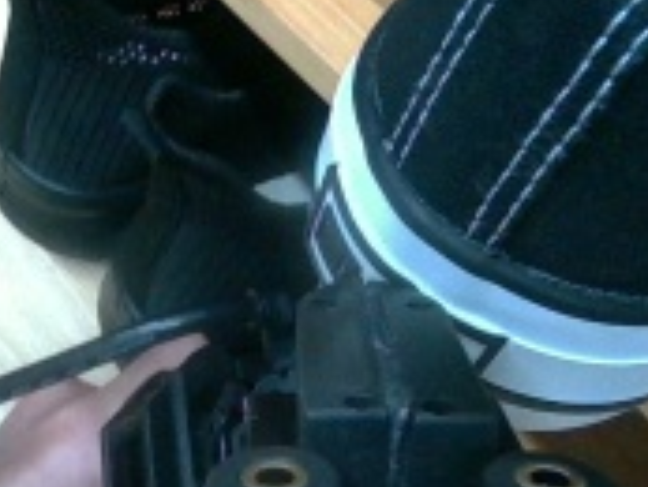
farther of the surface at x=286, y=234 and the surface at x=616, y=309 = surface at x=286, y=234
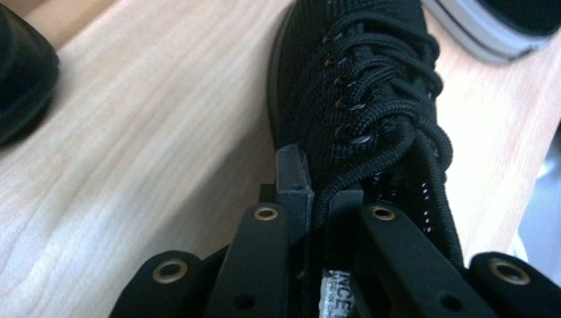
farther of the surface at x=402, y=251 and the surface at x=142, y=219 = surface at x=142, y=219
